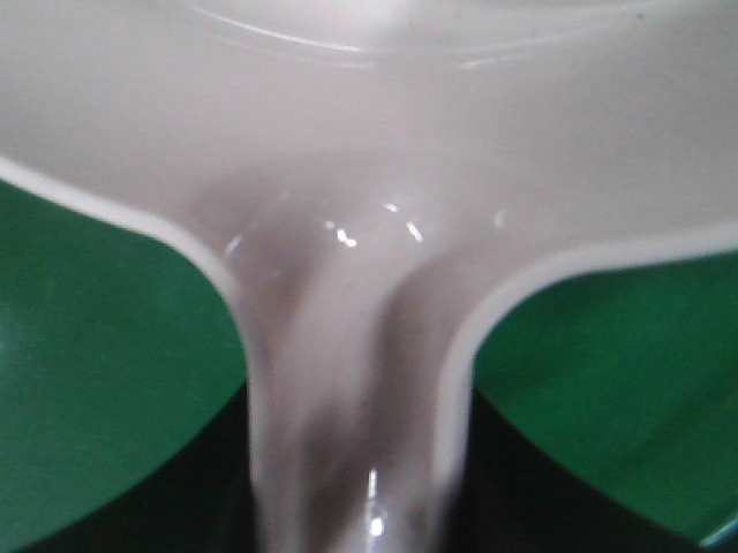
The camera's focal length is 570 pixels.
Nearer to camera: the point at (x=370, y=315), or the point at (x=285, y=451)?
the point at (x=285, y=451)

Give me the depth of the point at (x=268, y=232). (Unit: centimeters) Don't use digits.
eleven centimetres

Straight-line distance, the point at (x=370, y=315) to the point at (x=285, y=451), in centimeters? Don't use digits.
three centimetres

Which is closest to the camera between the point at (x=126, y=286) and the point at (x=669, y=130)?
the point at (x=669, y=130)

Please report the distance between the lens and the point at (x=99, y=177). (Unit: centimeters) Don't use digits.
twelve centimetres

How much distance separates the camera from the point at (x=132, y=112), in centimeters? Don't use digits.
eleven centimetres

